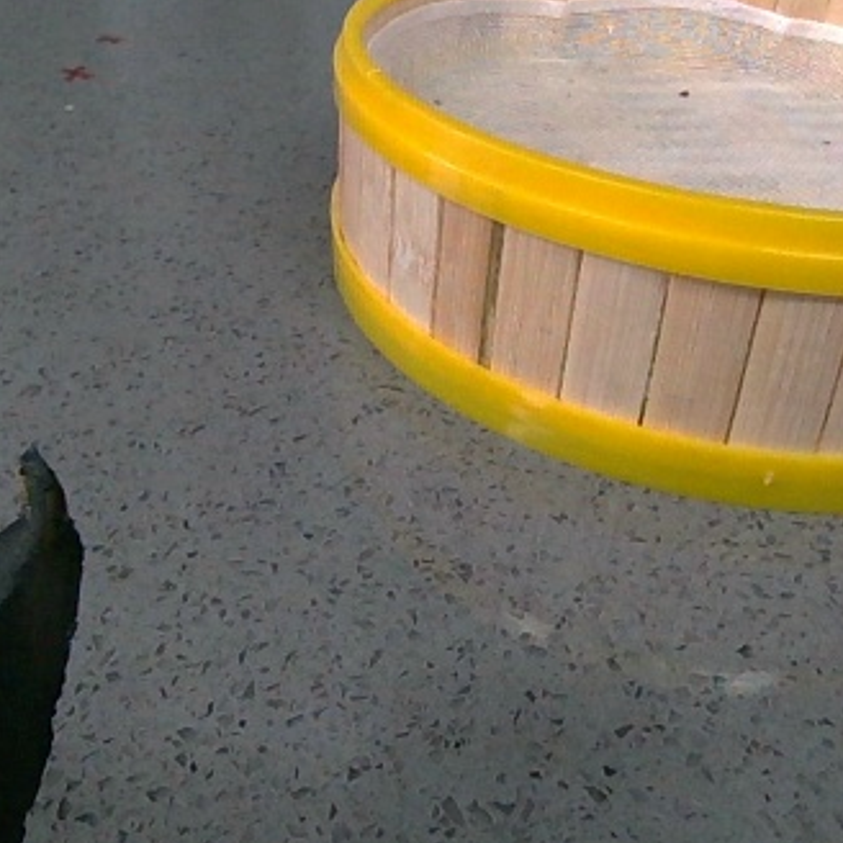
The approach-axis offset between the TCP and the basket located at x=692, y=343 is 9.5 centimetres.
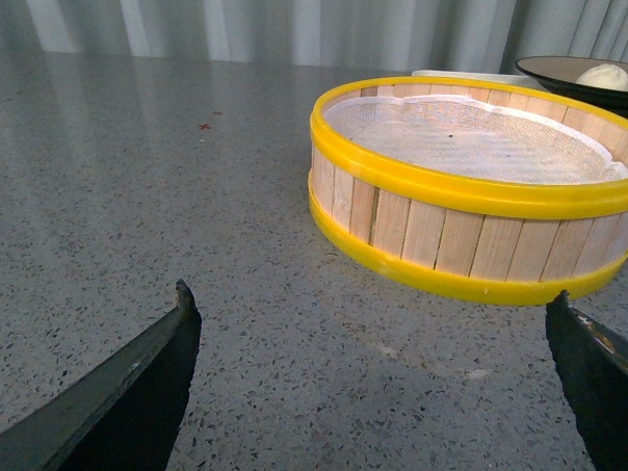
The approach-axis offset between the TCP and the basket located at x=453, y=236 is 9.5 centimetres.
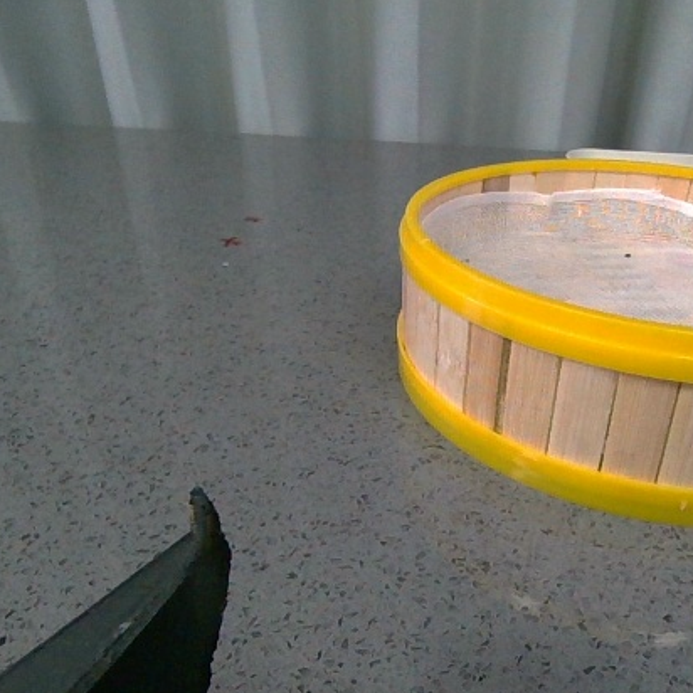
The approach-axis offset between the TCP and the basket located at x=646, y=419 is 9.4 centimetres.
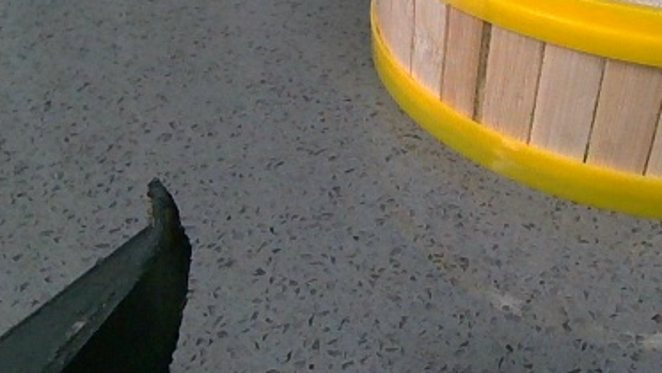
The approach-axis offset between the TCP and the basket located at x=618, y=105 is 9.6 centimetres.
